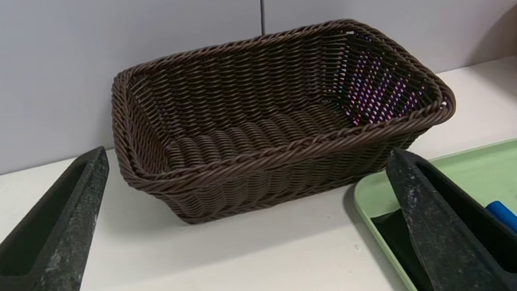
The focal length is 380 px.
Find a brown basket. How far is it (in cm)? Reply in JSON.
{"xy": [257, 120], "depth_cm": 47.9}
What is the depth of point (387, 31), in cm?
46.5
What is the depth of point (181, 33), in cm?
41.3
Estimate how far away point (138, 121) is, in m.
0.393
